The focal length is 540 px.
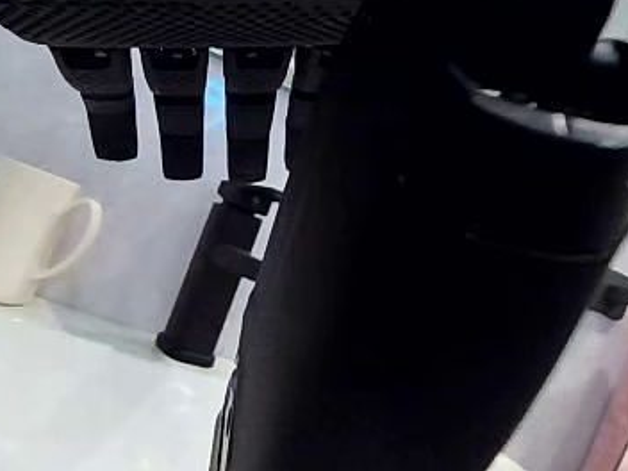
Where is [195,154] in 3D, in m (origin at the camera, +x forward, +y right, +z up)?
(0.167, -0.038, 0.026)

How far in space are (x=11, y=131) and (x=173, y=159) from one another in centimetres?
41.3

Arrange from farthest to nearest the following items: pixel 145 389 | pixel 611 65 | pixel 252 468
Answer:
pixel 145 389, pixel 252 468, pixel 611 65

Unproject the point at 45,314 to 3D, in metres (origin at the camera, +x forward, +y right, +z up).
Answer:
(0.470, -0.244, -0.072)

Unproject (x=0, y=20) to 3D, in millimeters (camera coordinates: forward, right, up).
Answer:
(74, -46, 32)

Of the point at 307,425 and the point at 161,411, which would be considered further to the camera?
the point at 161,411

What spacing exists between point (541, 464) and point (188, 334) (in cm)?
52.2

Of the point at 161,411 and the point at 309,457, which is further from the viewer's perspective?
the point at 161,411

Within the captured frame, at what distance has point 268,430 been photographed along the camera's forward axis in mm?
64

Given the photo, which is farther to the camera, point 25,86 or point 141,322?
point 141,322

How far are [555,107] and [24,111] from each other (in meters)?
0.546

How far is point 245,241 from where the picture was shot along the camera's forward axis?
0.501 meters

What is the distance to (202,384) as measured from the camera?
483 mm

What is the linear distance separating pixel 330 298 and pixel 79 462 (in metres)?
0.461

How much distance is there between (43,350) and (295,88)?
391 mm

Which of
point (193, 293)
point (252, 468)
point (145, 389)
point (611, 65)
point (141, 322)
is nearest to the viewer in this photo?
point (611, 65)

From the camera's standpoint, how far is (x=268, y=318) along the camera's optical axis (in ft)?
0.208

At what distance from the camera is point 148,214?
54.4cm

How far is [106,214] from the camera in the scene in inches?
20.83

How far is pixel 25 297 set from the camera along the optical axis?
45.8cm

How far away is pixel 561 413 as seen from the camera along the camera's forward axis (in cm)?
75.7

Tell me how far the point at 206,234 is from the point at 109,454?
204 mm

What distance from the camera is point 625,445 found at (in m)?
0.701
